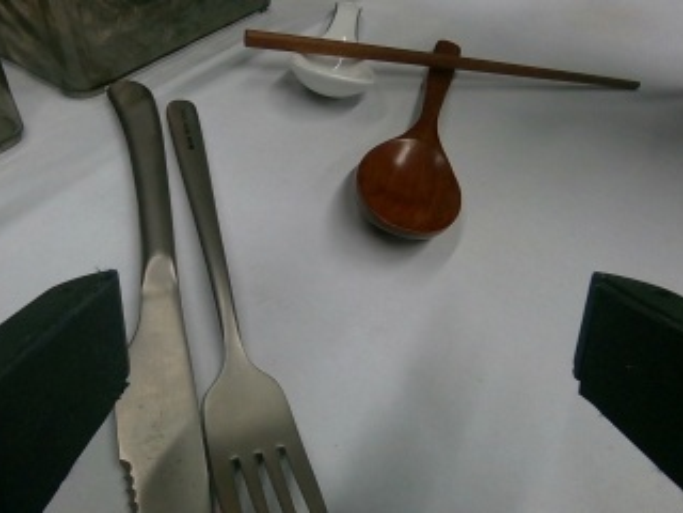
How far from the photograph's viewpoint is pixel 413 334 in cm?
15.2

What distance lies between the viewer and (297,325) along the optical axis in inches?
5.69

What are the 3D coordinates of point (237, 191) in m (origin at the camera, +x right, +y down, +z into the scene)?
(-0.040, -0.025, 0.177)

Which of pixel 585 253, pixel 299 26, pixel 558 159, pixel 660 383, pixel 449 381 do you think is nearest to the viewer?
pixel 660 383

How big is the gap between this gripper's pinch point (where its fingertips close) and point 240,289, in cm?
4.9

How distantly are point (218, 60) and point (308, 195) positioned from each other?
0.104 meters

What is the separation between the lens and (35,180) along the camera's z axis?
0.160 metres

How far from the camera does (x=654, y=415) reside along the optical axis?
7.2cm

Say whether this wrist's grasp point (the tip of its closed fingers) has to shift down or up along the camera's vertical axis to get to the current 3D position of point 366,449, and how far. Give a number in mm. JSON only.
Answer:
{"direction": "down", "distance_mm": 44}

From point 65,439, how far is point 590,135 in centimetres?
27.3

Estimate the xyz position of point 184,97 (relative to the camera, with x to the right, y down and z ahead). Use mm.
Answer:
(-72, -73, 209)

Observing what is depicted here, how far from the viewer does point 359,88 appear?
0.720 feet

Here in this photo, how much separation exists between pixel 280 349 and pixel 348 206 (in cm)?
6.9

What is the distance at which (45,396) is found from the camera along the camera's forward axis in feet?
0.204

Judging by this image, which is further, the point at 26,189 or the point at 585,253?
the point at 585,253

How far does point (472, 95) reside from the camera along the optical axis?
260mm

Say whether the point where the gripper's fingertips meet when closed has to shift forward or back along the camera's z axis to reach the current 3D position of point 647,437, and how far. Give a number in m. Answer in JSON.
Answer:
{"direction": "back", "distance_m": 0.040}

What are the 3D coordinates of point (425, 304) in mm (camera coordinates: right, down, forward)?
(28, 16, 160)

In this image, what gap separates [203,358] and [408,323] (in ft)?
0.216

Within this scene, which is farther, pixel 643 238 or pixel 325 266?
pixel 643 238

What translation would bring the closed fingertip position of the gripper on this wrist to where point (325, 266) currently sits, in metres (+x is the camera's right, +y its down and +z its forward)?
(-0.007, -0.004, 0.049)

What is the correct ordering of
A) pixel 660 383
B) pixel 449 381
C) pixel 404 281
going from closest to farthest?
pixel 660 383
pixel 449 381
pixel 404 281

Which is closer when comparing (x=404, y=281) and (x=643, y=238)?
(x=404, y=281)

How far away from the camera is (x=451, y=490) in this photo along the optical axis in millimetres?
122

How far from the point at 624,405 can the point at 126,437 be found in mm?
106

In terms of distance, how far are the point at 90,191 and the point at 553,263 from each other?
17.8 centimetres

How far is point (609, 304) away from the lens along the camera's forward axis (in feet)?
0.254
